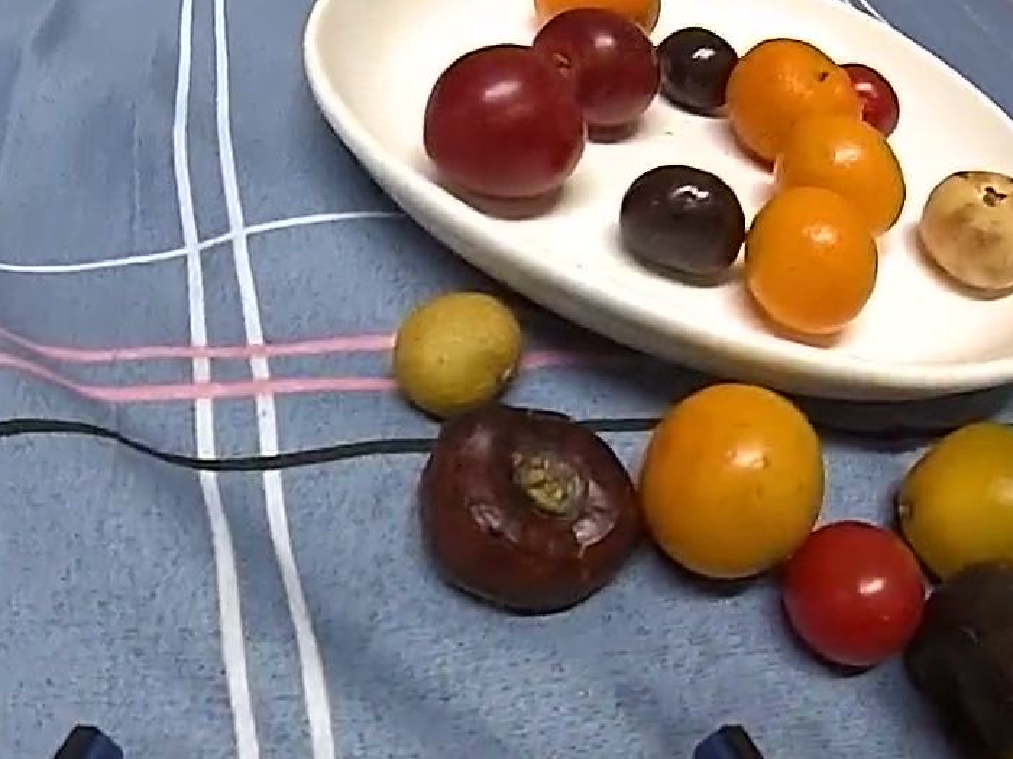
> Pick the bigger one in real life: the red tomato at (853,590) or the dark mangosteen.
the dark mangosteen
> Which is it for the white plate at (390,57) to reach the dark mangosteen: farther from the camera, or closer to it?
closer
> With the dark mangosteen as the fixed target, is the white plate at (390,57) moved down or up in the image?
down
